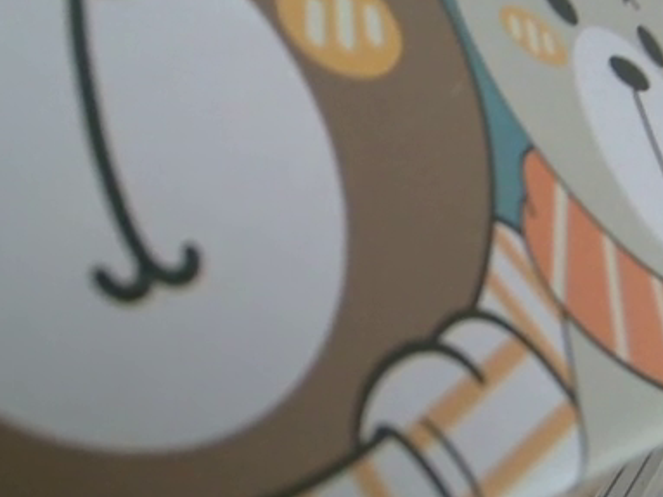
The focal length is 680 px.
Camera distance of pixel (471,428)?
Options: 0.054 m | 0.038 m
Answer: 0.054 m
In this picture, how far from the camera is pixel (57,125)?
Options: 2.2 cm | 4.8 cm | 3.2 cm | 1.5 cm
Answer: 4.8 cm
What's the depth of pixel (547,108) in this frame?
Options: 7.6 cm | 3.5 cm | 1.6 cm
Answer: 7.6 cm
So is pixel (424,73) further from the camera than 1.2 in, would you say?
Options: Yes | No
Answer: Yes
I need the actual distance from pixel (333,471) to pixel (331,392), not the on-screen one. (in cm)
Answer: 0.6 cm
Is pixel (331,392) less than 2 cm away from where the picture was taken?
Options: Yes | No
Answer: No
